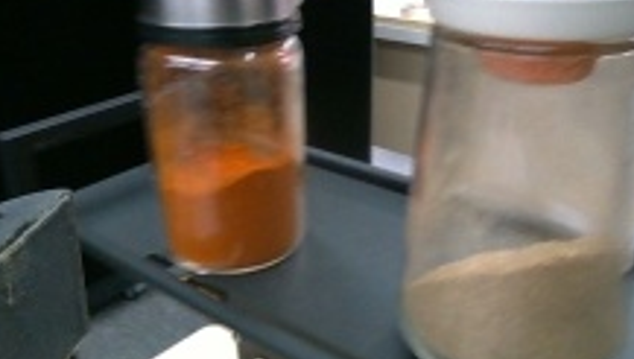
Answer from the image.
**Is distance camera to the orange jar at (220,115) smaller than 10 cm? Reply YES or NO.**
NO

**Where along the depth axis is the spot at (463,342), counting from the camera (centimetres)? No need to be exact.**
18 cm

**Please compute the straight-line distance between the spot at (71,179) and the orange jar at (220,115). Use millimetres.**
1361 mm

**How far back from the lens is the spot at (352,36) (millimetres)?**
1368 mm

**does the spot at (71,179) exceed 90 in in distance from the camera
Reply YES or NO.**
NO

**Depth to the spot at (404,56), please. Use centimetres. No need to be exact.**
180 cm

